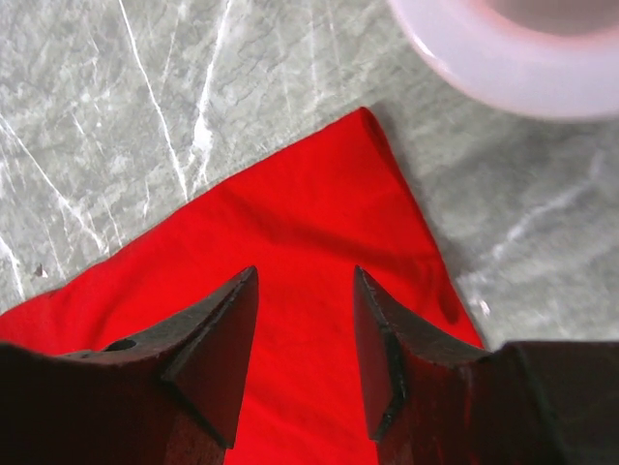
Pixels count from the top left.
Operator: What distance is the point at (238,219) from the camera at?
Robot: It's about 22.6 cm away.
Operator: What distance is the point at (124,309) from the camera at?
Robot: It's about 29.5 cm away.
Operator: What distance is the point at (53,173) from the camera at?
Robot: It's about 29.3 cm away.
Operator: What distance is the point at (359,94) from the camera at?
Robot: It's about 18.5 cm away.
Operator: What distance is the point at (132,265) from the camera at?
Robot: It's about 27.5 cm away.
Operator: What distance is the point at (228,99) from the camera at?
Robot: It's about 21.4 cm away.
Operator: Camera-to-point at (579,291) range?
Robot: Its depth is about 17.4 cm.
